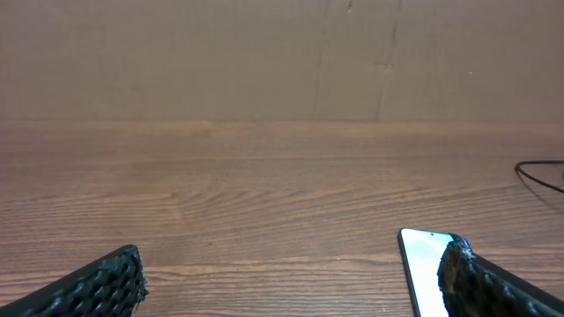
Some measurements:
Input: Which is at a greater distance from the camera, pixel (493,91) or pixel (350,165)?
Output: pixel (493,91)
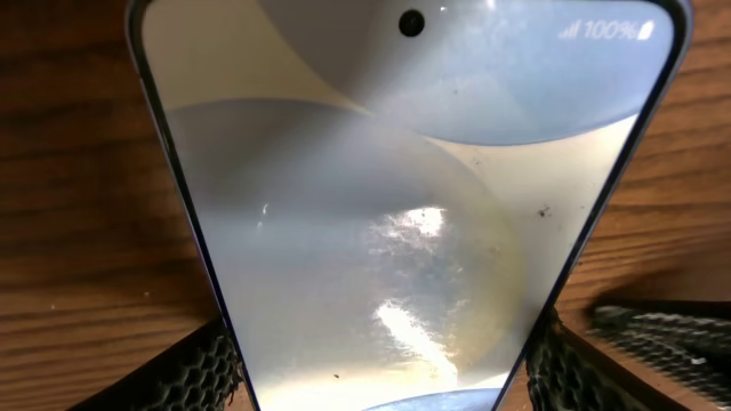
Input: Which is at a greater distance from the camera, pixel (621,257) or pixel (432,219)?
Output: pixel (621,257)
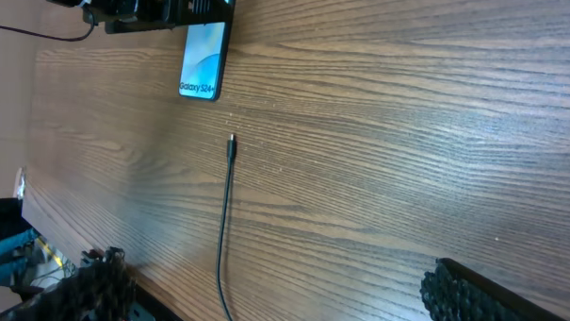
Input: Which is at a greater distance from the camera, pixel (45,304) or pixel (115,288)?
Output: pixel (115,288)
